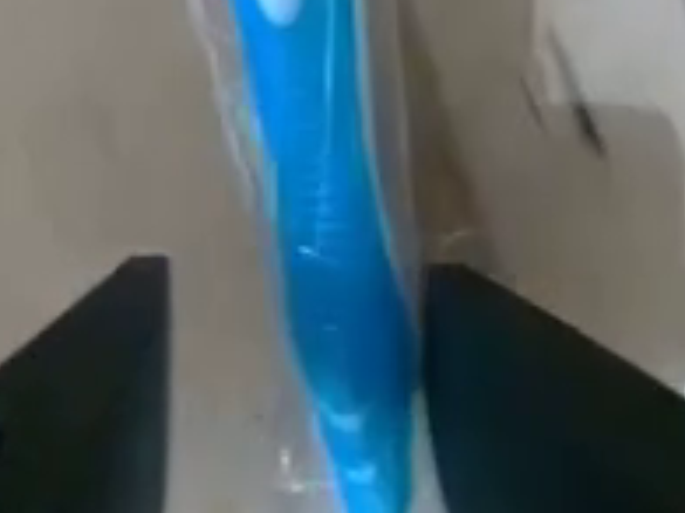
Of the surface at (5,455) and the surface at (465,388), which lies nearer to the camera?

surface at (5,455)

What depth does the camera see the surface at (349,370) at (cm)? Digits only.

10.1

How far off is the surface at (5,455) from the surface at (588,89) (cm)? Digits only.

7.3

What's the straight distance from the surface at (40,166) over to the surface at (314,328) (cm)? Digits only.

4.1

